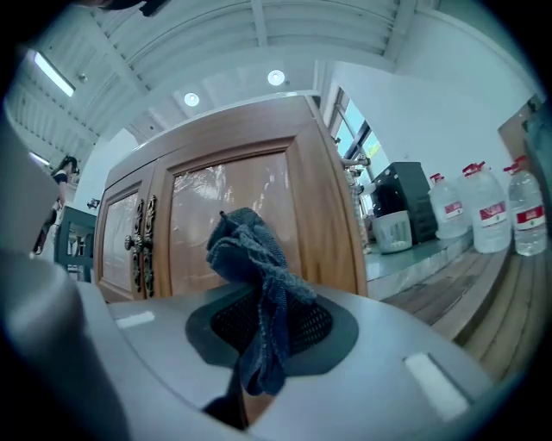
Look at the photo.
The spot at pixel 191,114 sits 425.5cm from the camera.
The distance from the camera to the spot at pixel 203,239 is 14.4cm.
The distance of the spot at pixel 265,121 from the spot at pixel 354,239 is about 20.1cm.
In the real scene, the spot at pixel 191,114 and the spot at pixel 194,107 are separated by 46.6cm, point to point.
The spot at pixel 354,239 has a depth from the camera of 12.6cm.
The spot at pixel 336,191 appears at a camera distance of 13.9cm.
